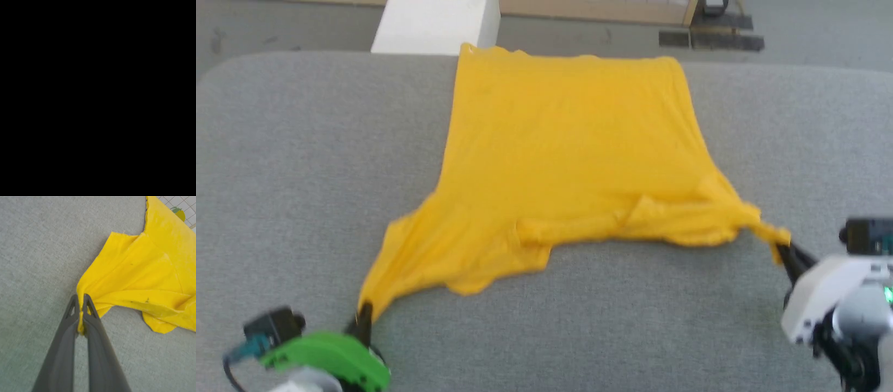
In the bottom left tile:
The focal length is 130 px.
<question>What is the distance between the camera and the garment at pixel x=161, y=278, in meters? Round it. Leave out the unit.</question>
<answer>0.18</answer>
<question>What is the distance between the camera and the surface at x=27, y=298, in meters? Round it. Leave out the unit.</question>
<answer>0.11</answer>
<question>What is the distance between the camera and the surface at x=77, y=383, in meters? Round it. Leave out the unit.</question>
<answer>0.12</answer>
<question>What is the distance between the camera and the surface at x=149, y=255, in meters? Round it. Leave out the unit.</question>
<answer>0.18</answer>
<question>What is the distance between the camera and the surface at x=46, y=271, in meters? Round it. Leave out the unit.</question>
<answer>0.12</answer>
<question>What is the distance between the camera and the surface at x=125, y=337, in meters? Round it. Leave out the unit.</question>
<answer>0.15</answer>
